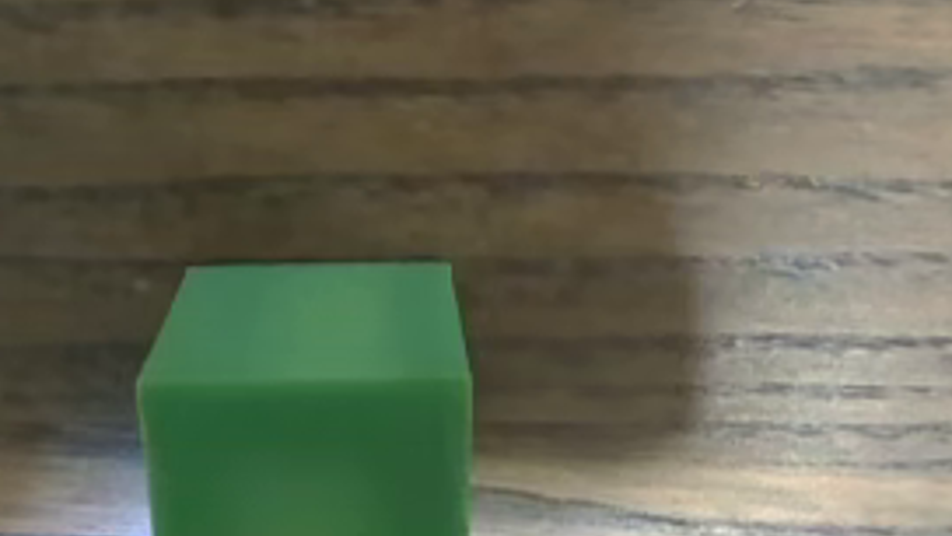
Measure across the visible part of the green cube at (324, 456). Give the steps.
Actual size ~ 2.6 cm
Opposite edges: (146, 460), (471, 454)
Size in the image = sqrt((471 - 146)**2 + (460 - 454)**2) = 325 px
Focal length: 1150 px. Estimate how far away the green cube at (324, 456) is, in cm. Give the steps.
Distance = focal length * actual size / size in the image = 1150 * 2.6 / 325 = 9.2 cm
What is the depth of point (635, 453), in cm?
12.2
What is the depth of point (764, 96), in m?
0.11
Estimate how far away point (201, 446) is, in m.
0.09
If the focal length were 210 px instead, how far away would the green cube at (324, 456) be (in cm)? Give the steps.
Distance = focal length * actual size / size in the image = 210 * 2.6 / 325 = 1.7 cm
